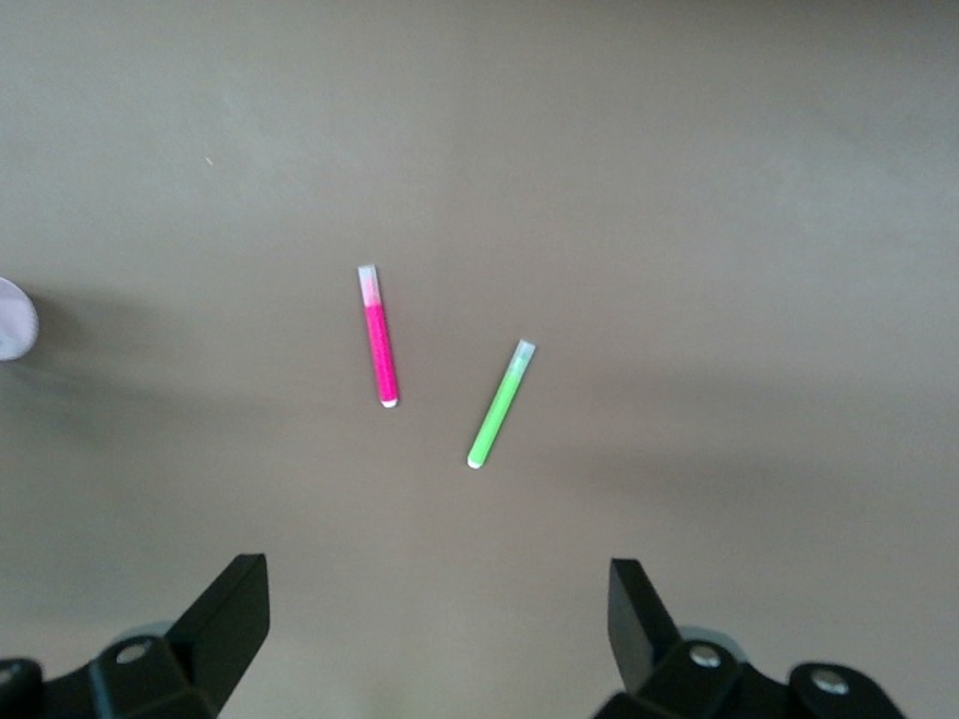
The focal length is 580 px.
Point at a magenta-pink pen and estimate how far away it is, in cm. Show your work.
Location: (381, 351)
Opposite edges: (365, 265), (391, 406)
Size in the image = √((391 − 365)² + (406 − 265)²) = 143 px
True size ≈ 13.4 cm
Depth = focal length × true size / size in the image = 580 × 13.4 / 143 = 54.3 cm
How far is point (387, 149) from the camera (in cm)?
51.2
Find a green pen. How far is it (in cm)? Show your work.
Location: (477, 456)
Opposite edges: (472, 468), (528, 342)
Size in the image = √((528 − 472)² + (468 − 342)²) = 138 px
True size ≈ 13.5 cm
Depth = focal length × true size / size in the image = 580 × 13.5 / 138 = 56.7 cm
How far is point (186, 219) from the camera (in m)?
0.528
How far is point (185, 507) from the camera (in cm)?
58.7
